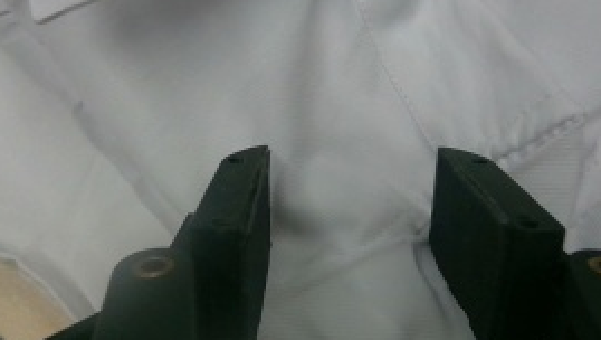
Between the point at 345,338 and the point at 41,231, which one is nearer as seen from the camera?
the point at 345,338

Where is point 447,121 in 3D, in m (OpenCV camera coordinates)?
(0.035, -0.011, 0.114)

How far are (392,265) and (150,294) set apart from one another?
5.1 centimetres

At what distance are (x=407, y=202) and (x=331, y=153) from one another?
0.021 meters

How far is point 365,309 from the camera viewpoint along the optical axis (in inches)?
3.69

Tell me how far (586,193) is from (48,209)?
0.127 m

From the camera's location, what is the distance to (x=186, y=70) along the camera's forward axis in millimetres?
125

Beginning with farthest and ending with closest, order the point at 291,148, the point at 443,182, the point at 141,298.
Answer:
the point at 291,148 → the point at 443,182 → the point at 141,298

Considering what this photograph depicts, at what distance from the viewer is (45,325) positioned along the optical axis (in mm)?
113

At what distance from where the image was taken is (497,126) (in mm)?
113

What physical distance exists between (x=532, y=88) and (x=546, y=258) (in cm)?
5.9

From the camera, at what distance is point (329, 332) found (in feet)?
0.305

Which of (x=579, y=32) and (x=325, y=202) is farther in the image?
(x=579, y=32)

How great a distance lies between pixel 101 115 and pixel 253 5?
0.163ft

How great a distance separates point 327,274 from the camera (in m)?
0.098

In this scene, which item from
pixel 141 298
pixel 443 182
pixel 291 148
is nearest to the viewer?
pixel 141 298

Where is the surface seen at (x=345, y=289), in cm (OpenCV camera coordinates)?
(0.9, 2.3, 9.6)

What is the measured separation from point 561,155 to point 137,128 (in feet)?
0.324

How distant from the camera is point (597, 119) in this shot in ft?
0.365

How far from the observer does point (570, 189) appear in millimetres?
105

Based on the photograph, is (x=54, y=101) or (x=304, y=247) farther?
(x=54, y=101)

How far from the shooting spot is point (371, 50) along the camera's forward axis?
0.417ft

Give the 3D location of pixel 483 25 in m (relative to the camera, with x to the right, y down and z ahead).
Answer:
(0.049, -0.038, 0.126)
